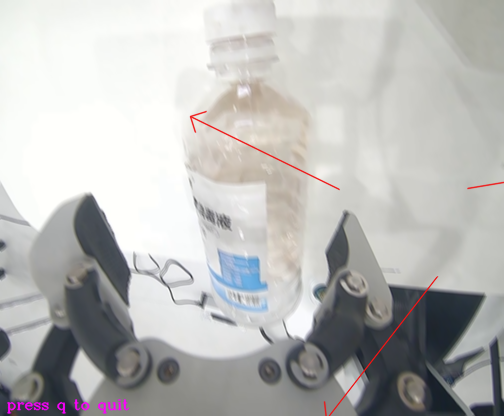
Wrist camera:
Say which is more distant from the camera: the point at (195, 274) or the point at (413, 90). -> the point at (195, 274)
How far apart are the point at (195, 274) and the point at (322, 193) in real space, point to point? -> 42.2 inches
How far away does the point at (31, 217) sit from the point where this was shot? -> 8.7 inches
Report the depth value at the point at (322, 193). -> 6.8 inches
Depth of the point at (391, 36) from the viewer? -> 4.7 inches
